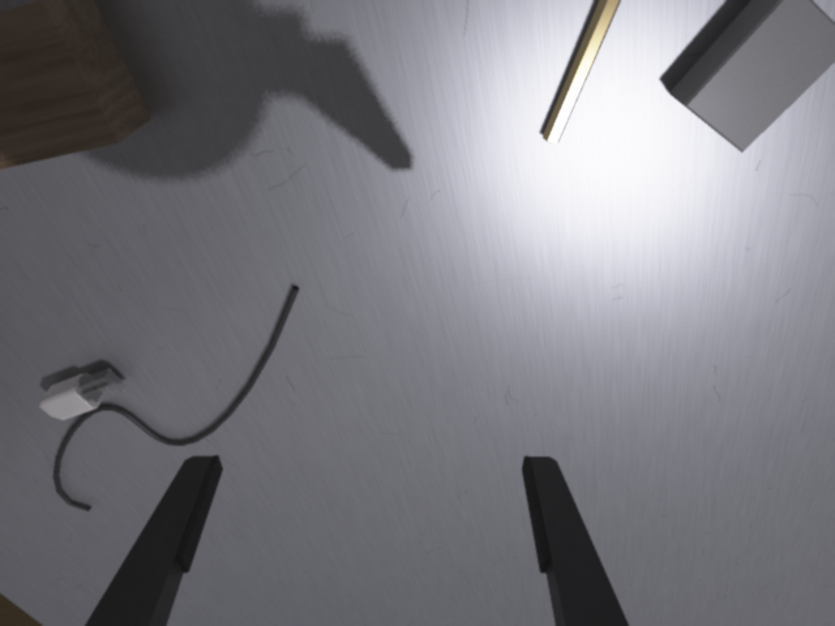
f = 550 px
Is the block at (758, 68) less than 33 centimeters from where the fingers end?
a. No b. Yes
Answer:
b
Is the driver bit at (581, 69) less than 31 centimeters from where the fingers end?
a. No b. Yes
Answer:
b
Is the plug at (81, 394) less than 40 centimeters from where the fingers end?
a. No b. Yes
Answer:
b
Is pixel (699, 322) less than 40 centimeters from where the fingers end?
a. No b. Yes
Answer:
b
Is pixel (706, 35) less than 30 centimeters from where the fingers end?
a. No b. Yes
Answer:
b
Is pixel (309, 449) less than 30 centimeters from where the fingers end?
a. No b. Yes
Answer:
b
